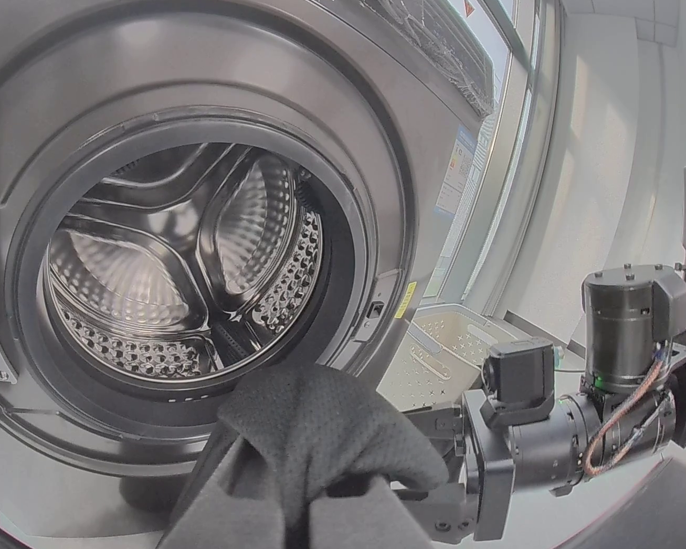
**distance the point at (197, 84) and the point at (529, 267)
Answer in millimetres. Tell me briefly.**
The point at (529, 267) lies at a distance from the point at (197, 84) of about 2446 mm.

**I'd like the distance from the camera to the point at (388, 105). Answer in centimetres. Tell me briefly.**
The estimated depth of the point at (388, 105) from the camera is 21.2 cm.

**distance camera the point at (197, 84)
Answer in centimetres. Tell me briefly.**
Along the camera's viewing axis, the point at (197, 84) is 12.4 cm out.

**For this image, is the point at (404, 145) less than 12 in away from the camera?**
yes

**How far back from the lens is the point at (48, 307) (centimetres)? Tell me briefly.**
The distance from the camera to the point at (48, 307) is 13.6 cm.

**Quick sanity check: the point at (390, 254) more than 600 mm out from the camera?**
no

